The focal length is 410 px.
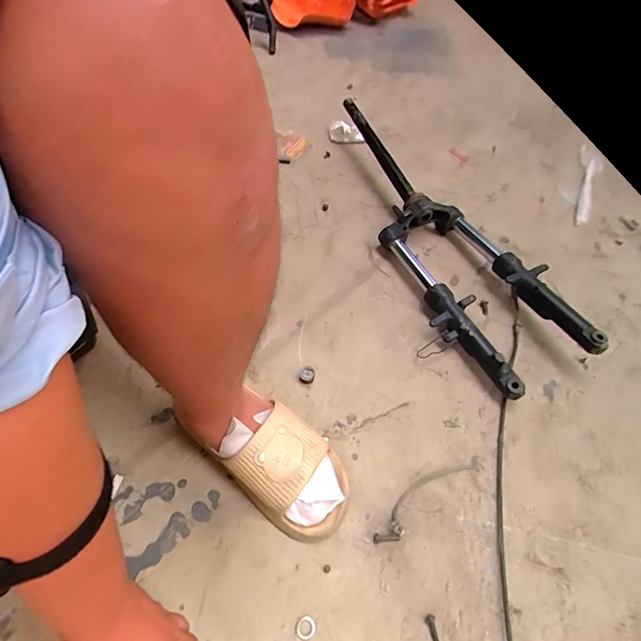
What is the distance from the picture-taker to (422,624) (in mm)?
481

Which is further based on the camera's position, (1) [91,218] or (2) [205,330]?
(2) [205,330]

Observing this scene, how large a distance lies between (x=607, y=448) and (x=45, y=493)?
0.692 m

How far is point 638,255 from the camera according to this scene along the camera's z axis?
821mm

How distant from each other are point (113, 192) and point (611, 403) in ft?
2.439

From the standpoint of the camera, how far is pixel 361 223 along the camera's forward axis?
829mm

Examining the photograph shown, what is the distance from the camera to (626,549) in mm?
532

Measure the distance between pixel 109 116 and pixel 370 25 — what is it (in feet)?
4.301

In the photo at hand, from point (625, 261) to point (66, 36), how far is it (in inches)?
38.11

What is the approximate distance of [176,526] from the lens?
528mm

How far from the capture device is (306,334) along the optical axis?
0.685 metres

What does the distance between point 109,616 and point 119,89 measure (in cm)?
34.6

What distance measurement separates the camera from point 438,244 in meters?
0.804

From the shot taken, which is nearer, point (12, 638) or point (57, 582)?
point (57, 582)

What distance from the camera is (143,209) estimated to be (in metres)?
0.171

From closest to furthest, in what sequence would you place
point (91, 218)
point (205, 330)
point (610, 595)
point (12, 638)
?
point (91, 218), point (205, 330), point (12, 638), point (610, 595)

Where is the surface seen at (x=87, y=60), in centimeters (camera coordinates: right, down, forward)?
(-8.0, -8.9, 14.1)

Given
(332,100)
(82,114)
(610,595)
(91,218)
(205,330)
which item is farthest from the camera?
(332,100)

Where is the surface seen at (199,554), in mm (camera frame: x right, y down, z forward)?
(-151, 292, 513)

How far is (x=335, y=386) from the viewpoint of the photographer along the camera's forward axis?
0.632 meters

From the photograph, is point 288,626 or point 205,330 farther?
point 288,626

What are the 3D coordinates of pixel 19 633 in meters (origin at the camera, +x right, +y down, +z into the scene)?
(-0.336, 0.350, 0.458)

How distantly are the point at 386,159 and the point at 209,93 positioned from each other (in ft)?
2.300
